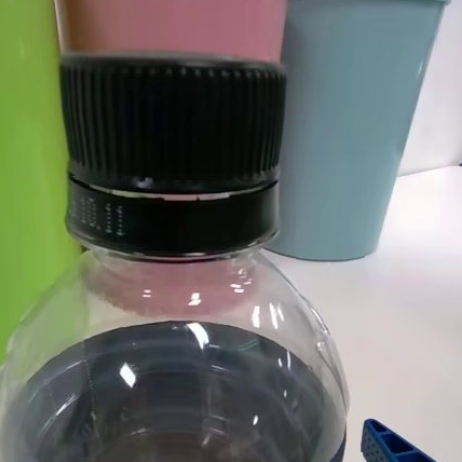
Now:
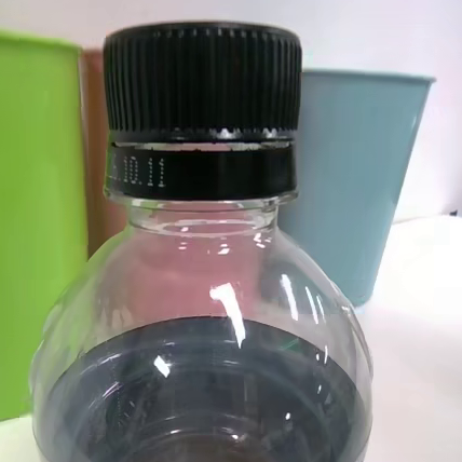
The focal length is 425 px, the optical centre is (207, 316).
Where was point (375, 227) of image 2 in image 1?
[381, 171]
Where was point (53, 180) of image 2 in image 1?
[31, 117]
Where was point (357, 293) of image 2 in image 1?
[362, 243]
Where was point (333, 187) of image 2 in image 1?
[335, 128]
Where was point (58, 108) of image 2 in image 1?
[31, 34]
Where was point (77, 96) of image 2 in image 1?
[52, 23]
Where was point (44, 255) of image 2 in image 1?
[27, 200]
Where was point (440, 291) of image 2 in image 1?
[450, 242]
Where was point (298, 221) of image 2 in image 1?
[299, 167]
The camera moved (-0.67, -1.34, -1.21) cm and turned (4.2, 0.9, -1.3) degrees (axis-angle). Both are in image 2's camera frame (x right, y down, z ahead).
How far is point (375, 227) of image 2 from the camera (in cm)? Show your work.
In image 1: (381, 171)
Lens distortion: small
Without the rotation = (381, 171) rotated by (-4.2, -0.9, 1.3) degrees = (372, 210)
Shift in y = 210 − 227 = -17 px
Pixels from centre = 210 − 316 = -106 px
Depth = (focal length × move down − pixels from centre × move ahead) ÷ shift = (425 × (-1.34) − (-106) × (-1.21)) ÷ (-17) = (-569.5 − 128.26) ÷ (-17) = -697.76 ÷ (-17) = 41.0 cm
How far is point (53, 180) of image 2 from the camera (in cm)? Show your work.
In image 1: (31, 117)
Lens distortion: small
Without the rotation = (31, 117) rotated by (-4.2, -0.9, 1.3) degrees = (33, 149)
Shift in y = 149 − 180 = -31 px
Pixels from centre = 149 − 316 = -167 px
Depth = (focal length × move down − pixels from centre × move ahead) ÷ shift = (425 × (-1.34) − (-167) × (-1.21)) ÷ (-31) = (-569.5 − 202.07) ÷ (-31) = -771.57 ÷ (-31) = 24.9 cm
